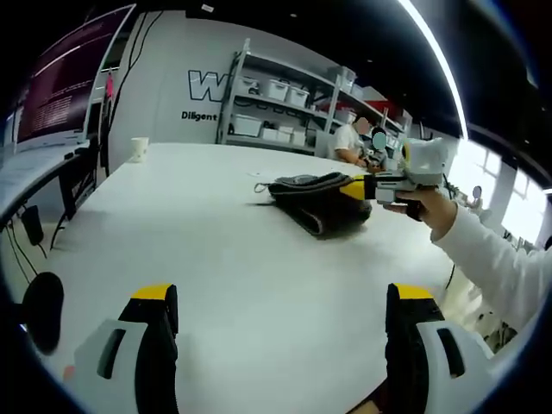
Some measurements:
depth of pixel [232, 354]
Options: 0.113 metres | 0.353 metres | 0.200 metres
0.113 metres
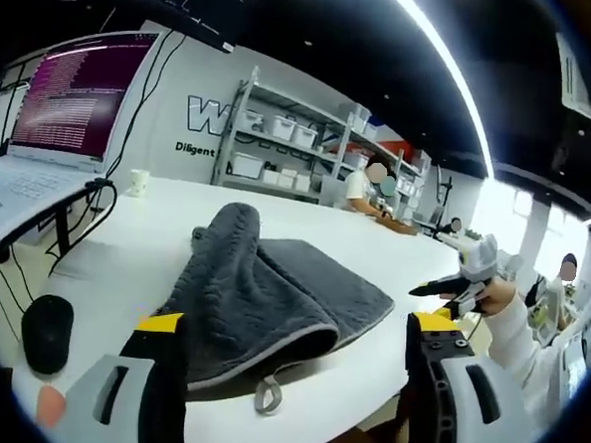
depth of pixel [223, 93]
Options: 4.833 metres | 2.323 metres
2.323 metres
